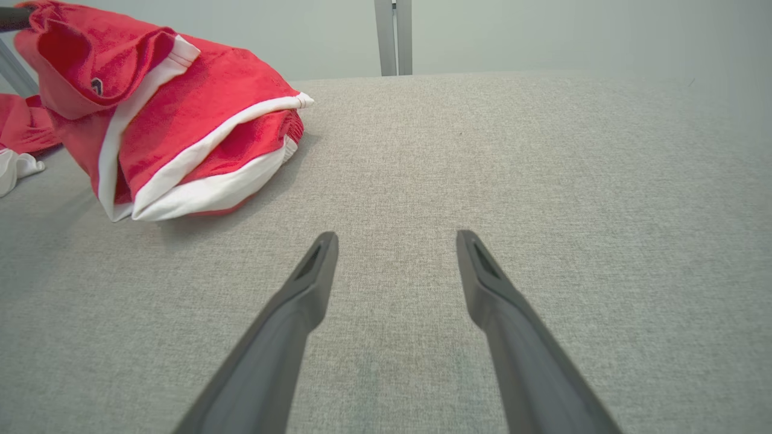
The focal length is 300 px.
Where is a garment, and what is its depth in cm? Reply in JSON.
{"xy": [172, 109], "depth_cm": 21.8}
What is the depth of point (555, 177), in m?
0.232
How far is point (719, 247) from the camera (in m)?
0.182
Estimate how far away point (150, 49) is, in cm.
20.0
